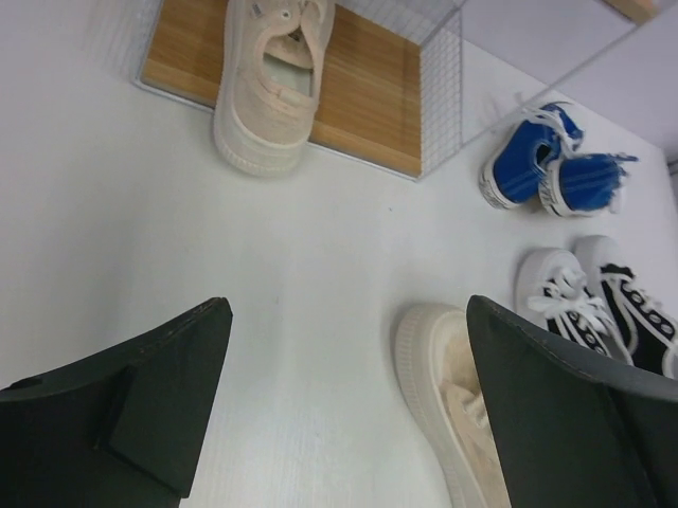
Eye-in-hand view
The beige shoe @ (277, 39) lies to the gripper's left.
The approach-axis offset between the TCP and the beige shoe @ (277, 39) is 28 cm.
